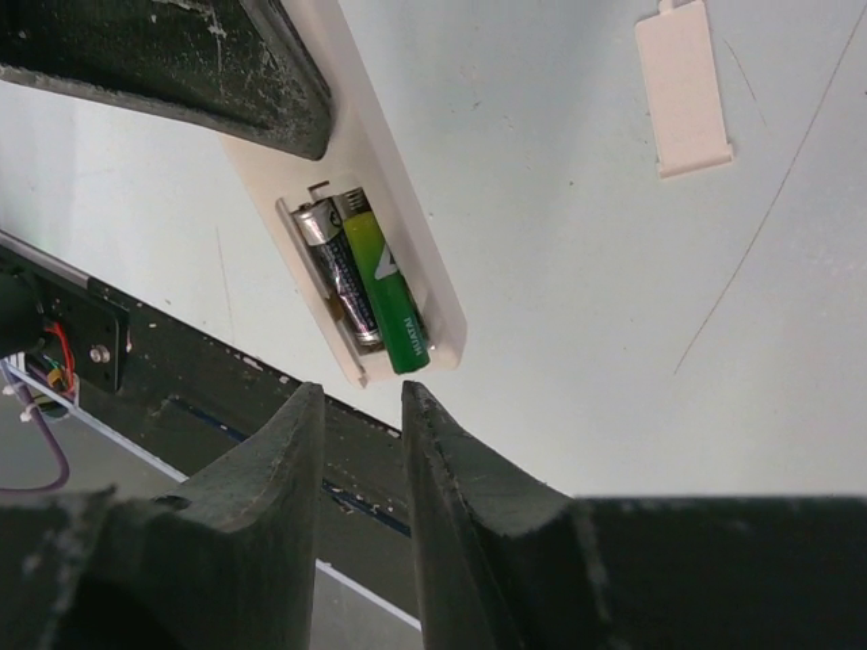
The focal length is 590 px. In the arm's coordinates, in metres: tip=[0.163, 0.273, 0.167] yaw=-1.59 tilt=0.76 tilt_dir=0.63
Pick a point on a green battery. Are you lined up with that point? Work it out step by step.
Green battery: pixel (386, 287)
Going straight down, the gripper lands at: (394, 372)
Offset right in the image ≈ 0.002 m
Offset up in the image ≈ 0.027 m
Image right, in the arm's axes = (cos(yaw), sin(yaw)) = (cos(-1.59), sin(-1.59)) = (-0.019, -1.000)
Image up, in the arm's axes = (-sin(yaw), cos(yaw)) = (1.000, -0.019)
Move = offset right × image right + offset up × image up = 0.002 × (-0.019, -1.000) + 0.027 × (1.000, -0.019) = (0.027, -0.003) m
Target = tip + move = (0.163, 0.273) + (0.027, -0.003) = (0.190, 0.270) m
Length of the move = √(0.027² + (-0.003)²) = 0.027 m
Lined up (within 0.02 m)? 0.027 ≥ 0.02, so no
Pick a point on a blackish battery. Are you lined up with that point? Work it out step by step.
Blackish battery: pixel (319, 217)
Going straight down, the gripper lands at: (394, 372)
Offset right in the image ≈ -0.014 m
Offset up in the image ≈ 0.044 m
Image right, in the arm's axes = (cos(yaw), sin(yaw)) = (cos(-1.59), sin(-1.59)) = (-0.019, -1.000)
Image up, in the arm's axes = (-sin(yaw), cos(yaw)) = (1.000, -0.019)
Move = offset right × image right + offset up × image up = -0.014 × (-0.019, -1.000) + 0.044 × (1.000, -0.019) = (0.044, 0.013) m
Target = tip + move = (0.163, 0.273) + (0.044, 0.013) = (0.207, 0.286) m
Length of the move = √(0.044² + 0.013²) = 0.046 m
Lined up (within 0.02 m)? 0.046 ≥ 0.02, so no
